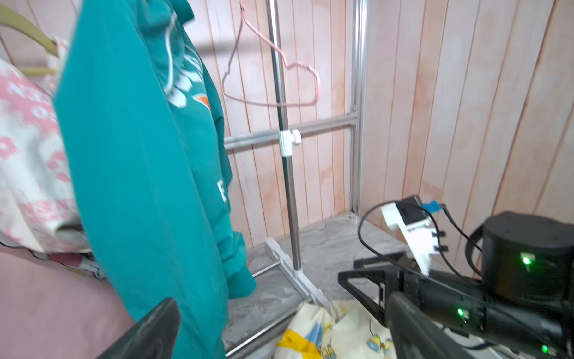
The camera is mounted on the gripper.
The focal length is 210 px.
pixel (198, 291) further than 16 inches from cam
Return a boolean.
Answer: false
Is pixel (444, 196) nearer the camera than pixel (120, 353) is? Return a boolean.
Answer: false
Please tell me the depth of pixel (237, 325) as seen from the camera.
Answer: In camera coordinates, pixel (237, 325) has a depth of 19.8 inches.
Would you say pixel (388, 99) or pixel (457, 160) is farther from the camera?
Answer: Checking pixel (388, 99) against pixel (457, 160), the farther from the camera turns out to be pixel (388, 99).
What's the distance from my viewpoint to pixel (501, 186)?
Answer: By my estimate, pixel (501, 186) is 20.3 inches from the camera.
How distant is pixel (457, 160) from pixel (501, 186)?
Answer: The real-world distance between pixel (501, 186) and pixel (457, 160) is approximately 4.2 inches.
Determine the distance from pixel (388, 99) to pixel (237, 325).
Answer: In the real scene, pixel (388, 99) and pixel (237, 325) are separated by 30.5 inches, point to point.
